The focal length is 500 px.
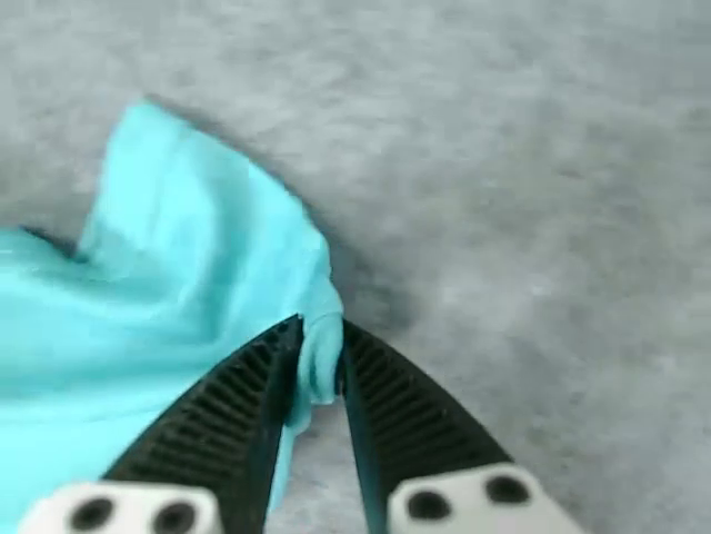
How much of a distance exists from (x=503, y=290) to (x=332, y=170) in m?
0.064

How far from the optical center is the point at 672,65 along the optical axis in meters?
0.126

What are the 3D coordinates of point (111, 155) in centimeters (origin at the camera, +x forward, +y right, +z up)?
(13.8, -6.5, 2.9)

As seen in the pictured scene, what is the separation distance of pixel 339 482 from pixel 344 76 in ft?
0.486

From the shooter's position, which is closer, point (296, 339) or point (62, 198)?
point (296, 339)

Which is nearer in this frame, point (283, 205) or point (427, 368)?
point (283, 205)

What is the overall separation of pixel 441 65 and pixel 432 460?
0.313ft

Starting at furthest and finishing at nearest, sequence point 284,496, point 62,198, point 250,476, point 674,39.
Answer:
point 284,496 > point 62,198 > point 674,39 > point 250,476

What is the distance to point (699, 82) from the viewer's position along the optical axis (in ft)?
0.417

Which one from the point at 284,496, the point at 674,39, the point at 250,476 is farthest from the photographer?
the point at 284,496

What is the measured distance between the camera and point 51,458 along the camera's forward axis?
15.2cm

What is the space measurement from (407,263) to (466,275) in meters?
0.018

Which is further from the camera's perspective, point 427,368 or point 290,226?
point 427,368

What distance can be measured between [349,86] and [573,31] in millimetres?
57

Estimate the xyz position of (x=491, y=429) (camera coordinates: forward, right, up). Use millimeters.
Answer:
(181, 51, -60)

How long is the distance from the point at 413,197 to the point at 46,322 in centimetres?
11.1

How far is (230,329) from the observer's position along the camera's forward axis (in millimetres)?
146

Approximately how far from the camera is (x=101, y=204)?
142mm

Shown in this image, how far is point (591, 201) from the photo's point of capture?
0.142 meters

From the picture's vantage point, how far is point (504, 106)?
0.133 metres

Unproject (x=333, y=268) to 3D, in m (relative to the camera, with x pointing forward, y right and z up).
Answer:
(0.157, -0.005, -0.002)

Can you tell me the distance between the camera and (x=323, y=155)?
14.3 cm

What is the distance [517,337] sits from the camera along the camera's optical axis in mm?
163
